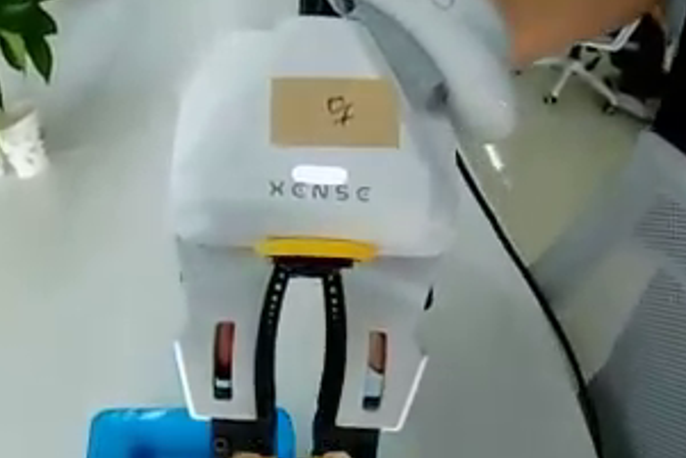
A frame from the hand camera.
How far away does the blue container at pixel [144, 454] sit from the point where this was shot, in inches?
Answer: 11.5 in.
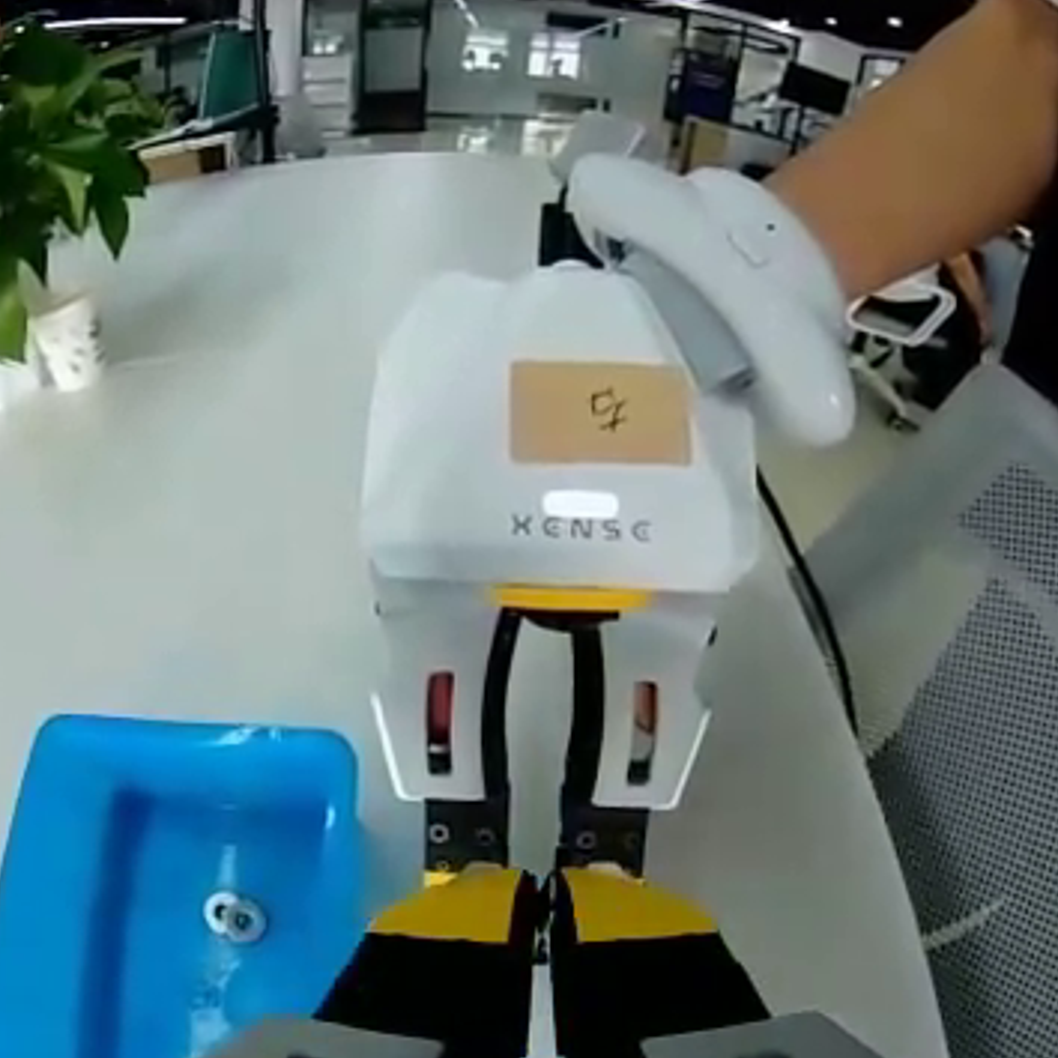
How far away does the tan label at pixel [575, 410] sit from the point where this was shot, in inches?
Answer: 3.4 in.
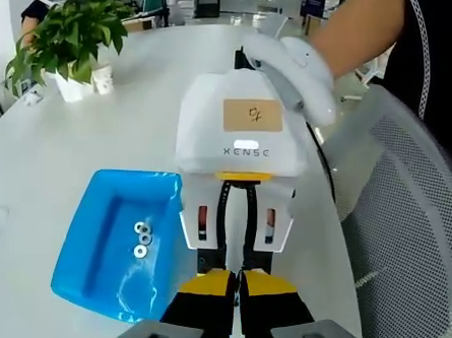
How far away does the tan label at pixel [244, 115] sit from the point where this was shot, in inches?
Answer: 3.6 in.
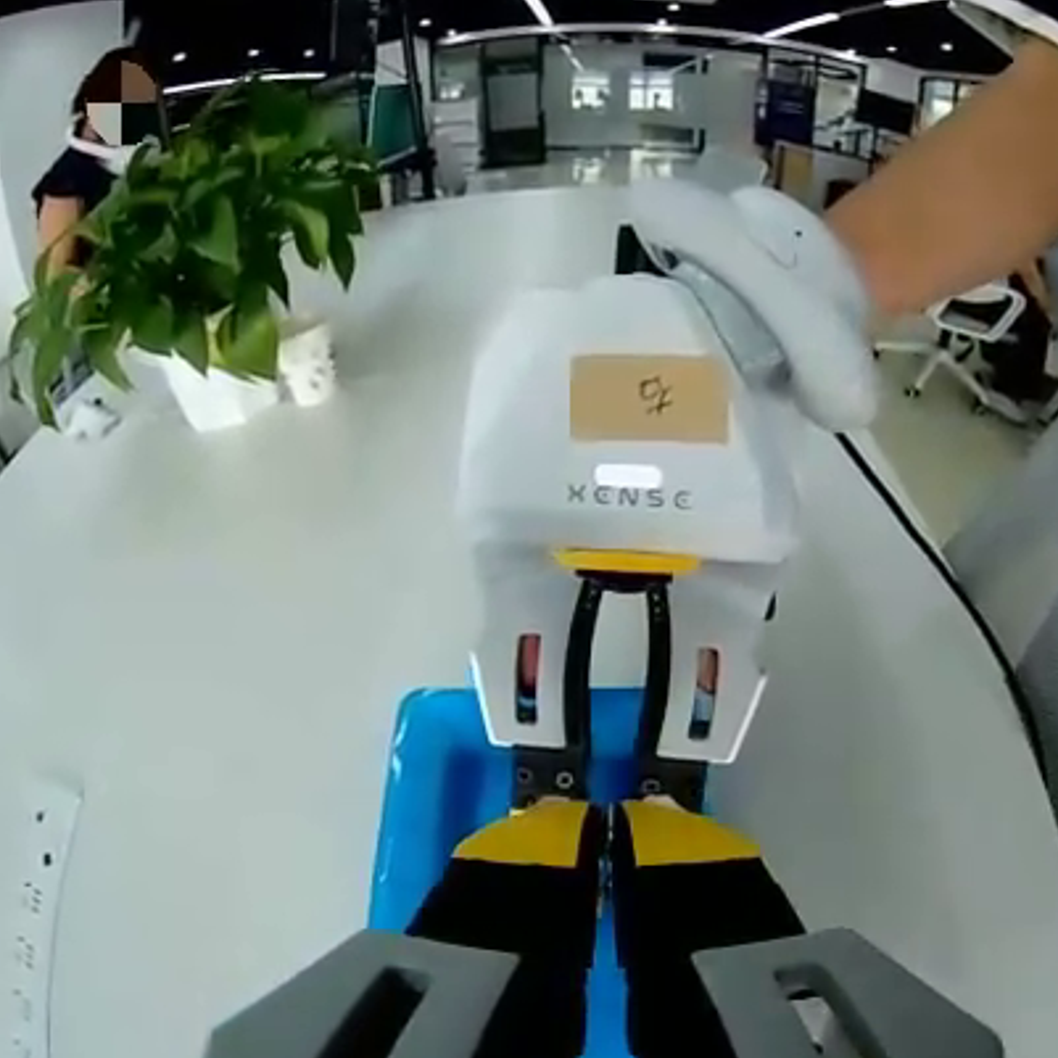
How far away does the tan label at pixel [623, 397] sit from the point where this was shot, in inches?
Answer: 3.5 in.
